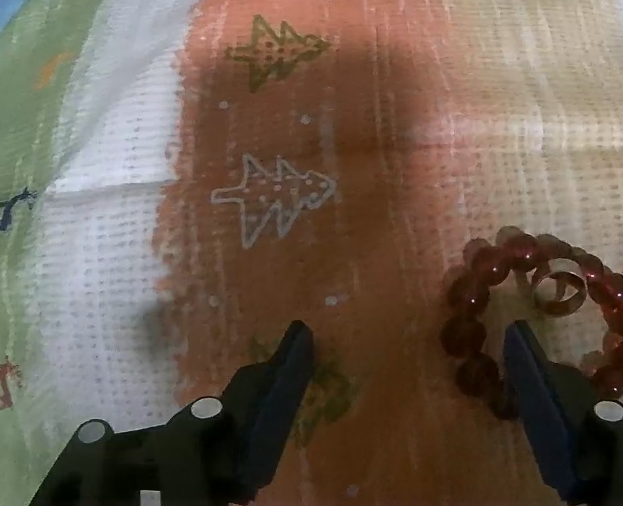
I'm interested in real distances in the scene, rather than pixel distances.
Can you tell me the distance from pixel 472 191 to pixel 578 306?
2.15 inches

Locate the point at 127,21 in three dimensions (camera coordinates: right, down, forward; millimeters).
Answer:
(-104, -116, 178)

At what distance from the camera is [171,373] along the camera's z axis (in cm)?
13.2

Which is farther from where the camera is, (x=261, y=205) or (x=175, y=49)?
(x=175, y=49)

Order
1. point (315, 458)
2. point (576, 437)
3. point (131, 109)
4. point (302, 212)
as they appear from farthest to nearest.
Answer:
point (131, 109)
point (302, 212)
point (315, 458)
point (576, 437)

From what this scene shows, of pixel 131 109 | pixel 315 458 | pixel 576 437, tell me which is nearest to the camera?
pixel 576 437

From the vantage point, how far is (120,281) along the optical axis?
14.2cm

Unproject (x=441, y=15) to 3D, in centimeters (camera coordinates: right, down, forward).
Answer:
(5.1, -10.2, 15.0)

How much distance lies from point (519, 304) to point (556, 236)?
0.091ft

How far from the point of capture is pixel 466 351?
12.0 centimetres

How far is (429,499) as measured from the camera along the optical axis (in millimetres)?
110

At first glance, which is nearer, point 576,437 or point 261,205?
point 576,437

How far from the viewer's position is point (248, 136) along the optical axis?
0.148 meters

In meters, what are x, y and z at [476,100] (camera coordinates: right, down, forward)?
(0.060, -0.058, 0.138)

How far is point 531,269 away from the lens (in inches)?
4.84

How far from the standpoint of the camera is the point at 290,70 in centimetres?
15.3

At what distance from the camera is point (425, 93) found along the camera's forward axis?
142 millimetres

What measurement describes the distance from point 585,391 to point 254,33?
17.5cm

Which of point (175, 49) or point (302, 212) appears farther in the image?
point (175, 49)

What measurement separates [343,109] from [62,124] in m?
0.137

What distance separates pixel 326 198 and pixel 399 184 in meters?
0.025

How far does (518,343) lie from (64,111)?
0.214 metres

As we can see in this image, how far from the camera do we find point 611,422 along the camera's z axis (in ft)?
0.197
